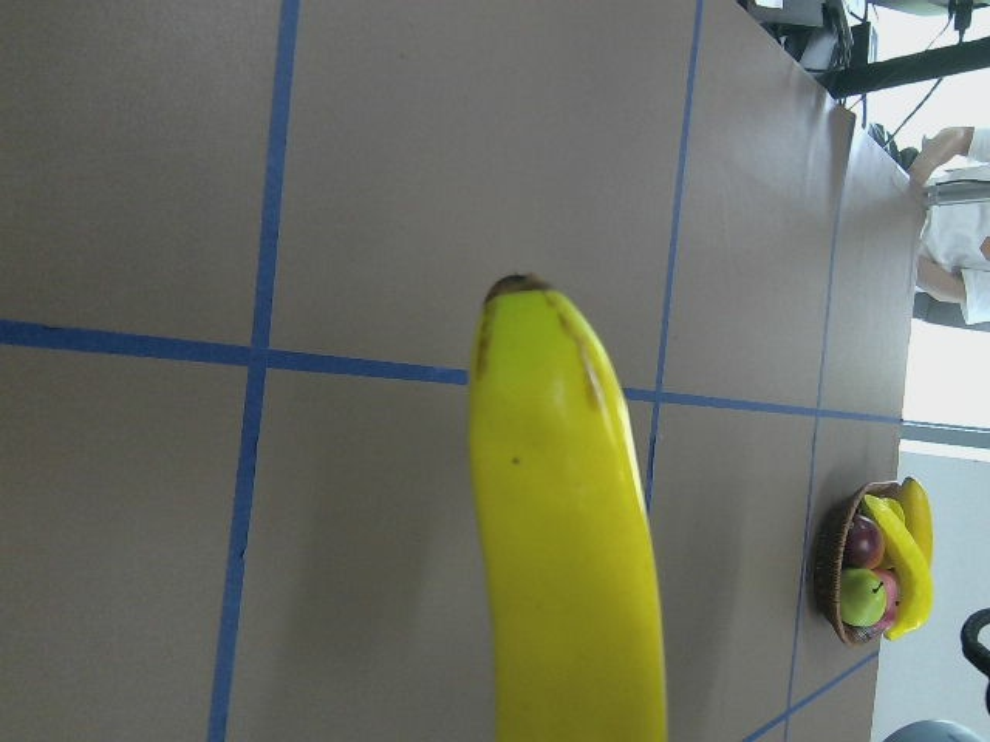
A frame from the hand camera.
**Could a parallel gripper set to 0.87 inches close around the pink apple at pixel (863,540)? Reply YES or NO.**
NO

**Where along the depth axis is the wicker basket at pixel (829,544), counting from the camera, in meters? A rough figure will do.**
Close to 0.96 meters.

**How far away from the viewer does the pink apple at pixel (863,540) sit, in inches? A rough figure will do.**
37 inches, roughly.

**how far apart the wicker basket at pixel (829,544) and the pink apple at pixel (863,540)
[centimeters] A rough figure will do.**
4 centimeters

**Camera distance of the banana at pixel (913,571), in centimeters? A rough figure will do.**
That's 98 centimeters.

